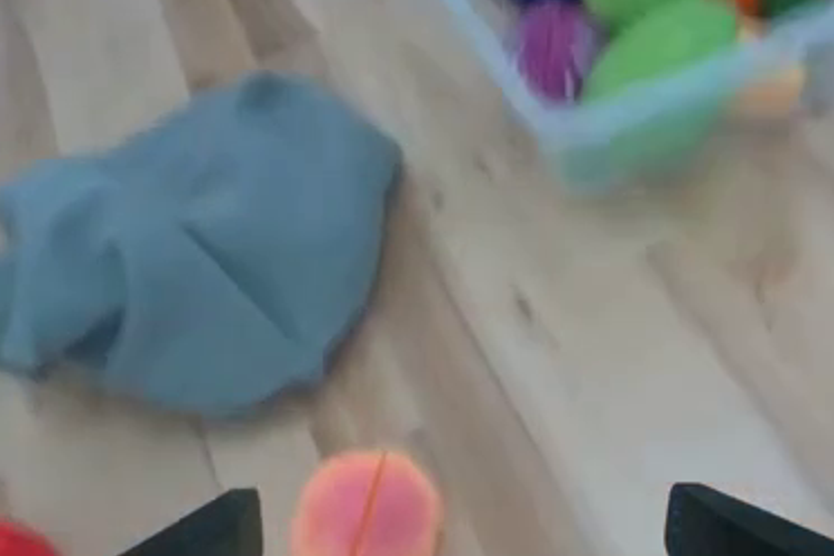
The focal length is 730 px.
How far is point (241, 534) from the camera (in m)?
0.09
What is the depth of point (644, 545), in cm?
24.8
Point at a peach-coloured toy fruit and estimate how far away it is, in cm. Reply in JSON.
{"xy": [373, 507], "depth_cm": 23.6}
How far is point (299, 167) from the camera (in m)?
0.31
